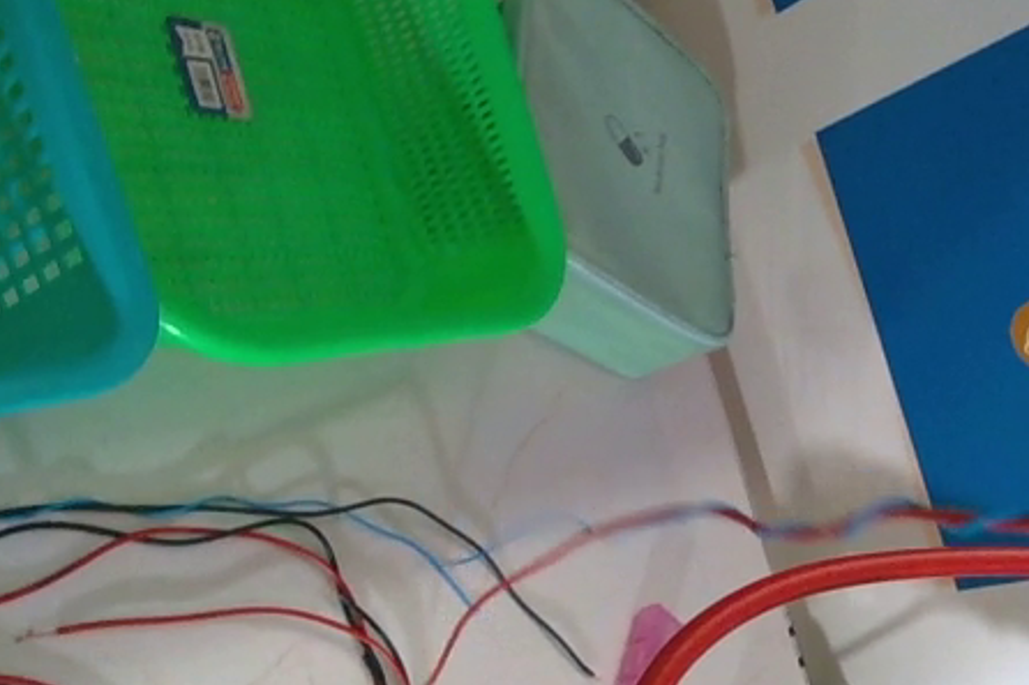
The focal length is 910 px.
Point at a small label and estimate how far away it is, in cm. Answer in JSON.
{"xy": [206, 54], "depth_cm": 48.4}
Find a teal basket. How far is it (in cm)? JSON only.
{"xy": [17, 303], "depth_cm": 34.1}
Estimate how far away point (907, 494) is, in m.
0.793
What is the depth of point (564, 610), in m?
0.592
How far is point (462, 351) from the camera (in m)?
0.582
